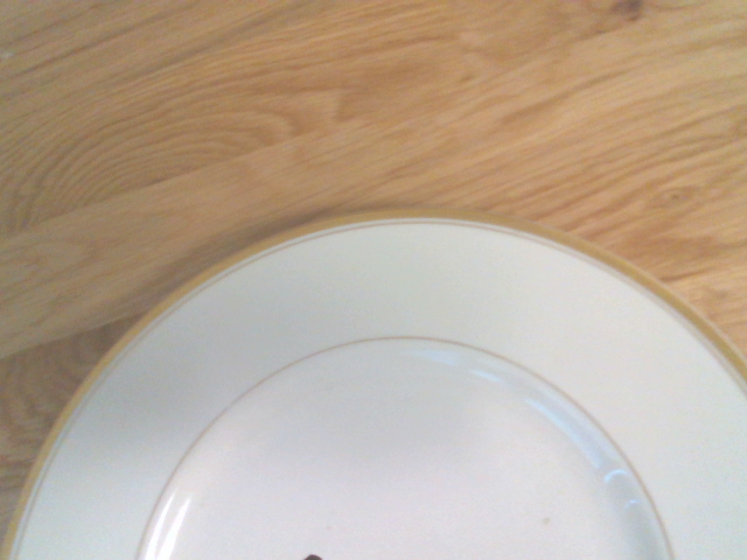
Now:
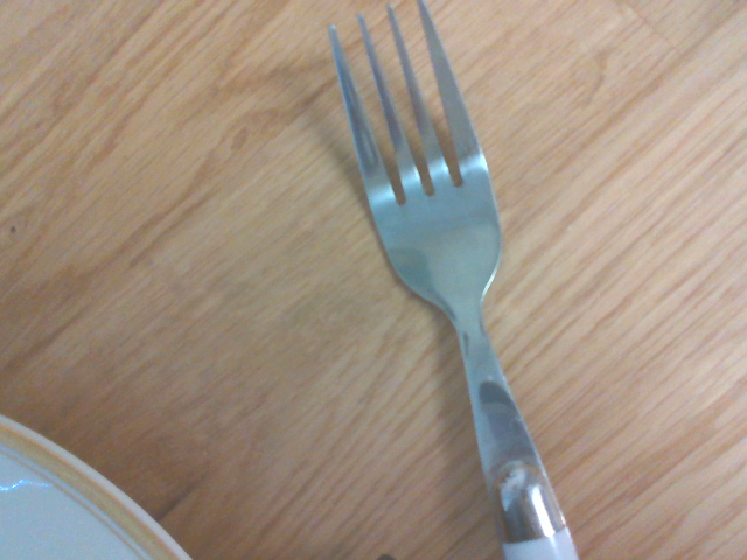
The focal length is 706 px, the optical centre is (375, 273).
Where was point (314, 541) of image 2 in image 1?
out of view
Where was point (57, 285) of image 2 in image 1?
[706, 243]
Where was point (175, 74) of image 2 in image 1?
out of view
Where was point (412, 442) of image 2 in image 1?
out of view
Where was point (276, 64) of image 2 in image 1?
out of view
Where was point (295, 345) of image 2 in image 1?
out of view
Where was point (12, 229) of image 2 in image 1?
[682, 193]
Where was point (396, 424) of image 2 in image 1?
out of view
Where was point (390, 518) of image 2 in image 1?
out of view
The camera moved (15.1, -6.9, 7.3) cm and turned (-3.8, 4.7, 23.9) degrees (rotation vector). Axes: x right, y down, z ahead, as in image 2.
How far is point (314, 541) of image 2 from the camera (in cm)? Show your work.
Same point in image 1: out of view, so can't triangulate
Estimated depth ≈ 15.6 cm
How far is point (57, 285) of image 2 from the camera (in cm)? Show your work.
Same point in image 1: (706, 243)
Lens distortion: small
Corrected for the turn = (706, 243) rotated by (3.8, -4.7, -23.9) degrees = (594, 82)
Shift in x = 594 − 57 = 537 px
Pixels from centre = 594 − 375 = 219 px
Depth = (focal length × move right − pixels from centre × move ahead) ÷ shift = (706 × 15.1 − 219 × 7.3) ÷ 537 = (10660.6 − 1598.7) ÷ 537 = 9061.9 ÷ 537 = 16.9 cm
